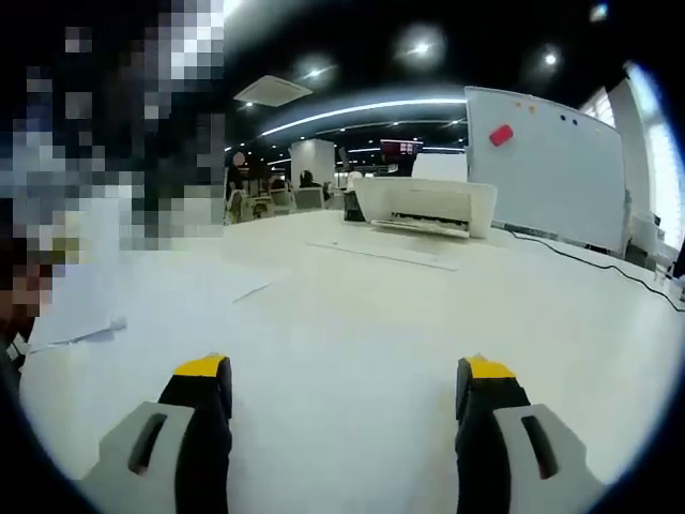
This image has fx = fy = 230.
**Question:** How far does the wide white table at [429, 322] lie from the point of view of this shot?
(a) 18.4 cm (b) 31.1 cm
**Answer:** (a)

**Question:** Along the viewing direction, how far away is the printer at [426, 203]?
(a) 59.9 cm (b) 14.7 cm (c) 29.7 cm
**Answer:** (a)

**Question:** How much distance separates the camera from the point at [309, 262]?
(a) 17.2 cm (b) 68.5 cm (c) 34.3 cm (d) 8.6 cm
**Answer:** (c)

**Question:** Give the depth of the point at [302, 90] relative to the camera.
(a) 679.3 cm (b) 422.3 cm (c) 262.5 cm
**Answer:** (c)

**Question:** Which is more close to camera, the point at [293, 282] or the point at [384, 380]?
(a) the point at [384, 380] (b) the point at [293, 282]
**Answer:** (a)

**Question:** For this image, determine the depth of the point at [319, 81].
(a) 143.4 cm (b) 261.2 cm
**Answer:** (b)

